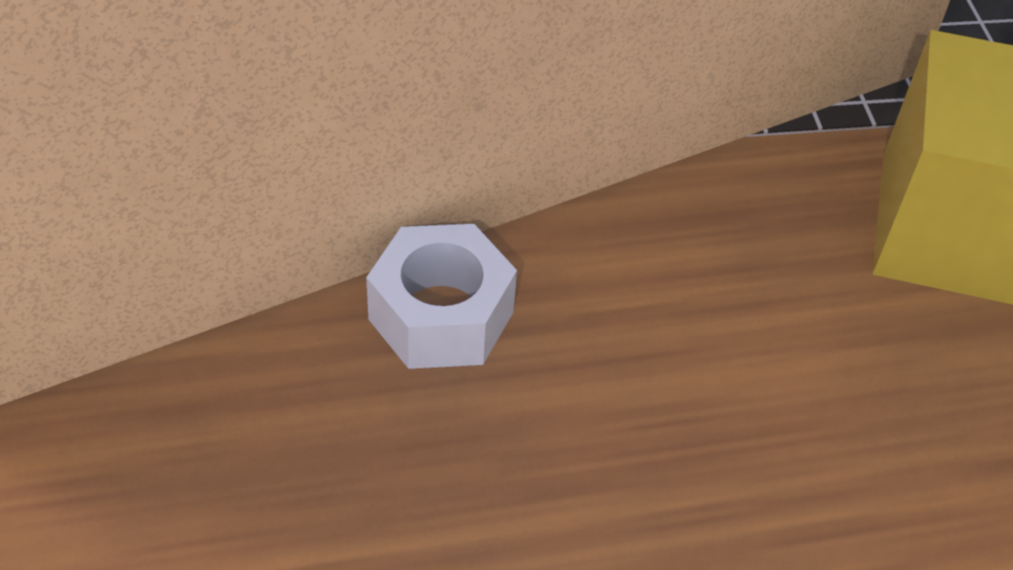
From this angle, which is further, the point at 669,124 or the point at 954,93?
the point at 669,124

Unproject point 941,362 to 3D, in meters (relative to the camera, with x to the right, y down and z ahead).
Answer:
(0.111, 0.020, 0.339)

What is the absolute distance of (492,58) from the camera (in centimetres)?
31.2

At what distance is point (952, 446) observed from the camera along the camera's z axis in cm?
32.3

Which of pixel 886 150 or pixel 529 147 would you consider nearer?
pixel 529 147

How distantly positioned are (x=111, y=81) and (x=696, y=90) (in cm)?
16.1

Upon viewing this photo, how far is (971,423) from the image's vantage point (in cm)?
32.8

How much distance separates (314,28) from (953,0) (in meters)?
0.243

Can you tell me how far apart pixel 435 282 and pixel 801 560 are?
0.376ft

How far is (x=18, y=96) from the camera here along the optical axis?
0.255 m

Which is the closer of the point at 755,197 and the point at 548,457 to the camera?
the point at 548,457

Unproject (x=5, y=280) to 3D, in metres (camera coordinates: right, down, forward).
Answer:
(-0.108, -0.001, 0.288)

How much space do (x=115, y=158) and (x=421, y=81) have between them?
0.071m

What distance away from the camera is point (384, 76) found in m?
0.299

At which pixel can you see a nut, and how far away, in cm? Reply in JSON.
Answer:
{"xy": [447, 267], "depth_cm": 34.1}

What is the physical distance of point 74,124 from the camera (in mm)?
267

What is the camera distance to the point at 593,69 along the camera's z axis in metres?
0.332

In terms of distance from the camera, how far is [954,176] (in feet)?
1.066
